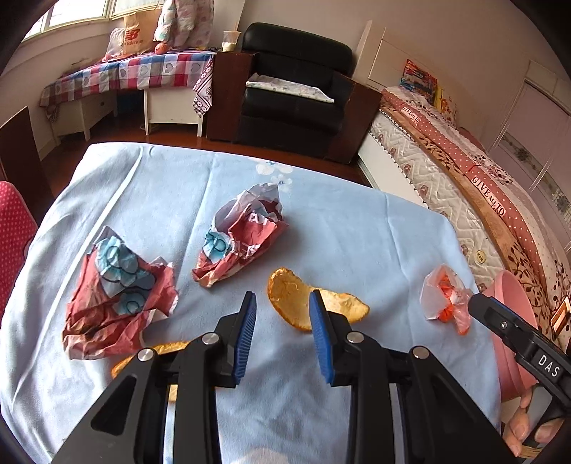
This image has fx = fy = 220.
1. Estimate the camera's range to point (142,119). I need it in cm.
118
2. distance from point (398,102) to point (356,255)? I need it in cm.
127
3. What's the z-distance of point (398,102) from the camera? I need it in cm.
96
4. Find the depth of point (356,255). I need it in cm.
20
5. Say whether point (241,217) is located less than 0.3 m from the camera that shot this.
yes
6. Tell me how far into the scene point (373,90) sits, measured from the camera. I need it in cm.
91
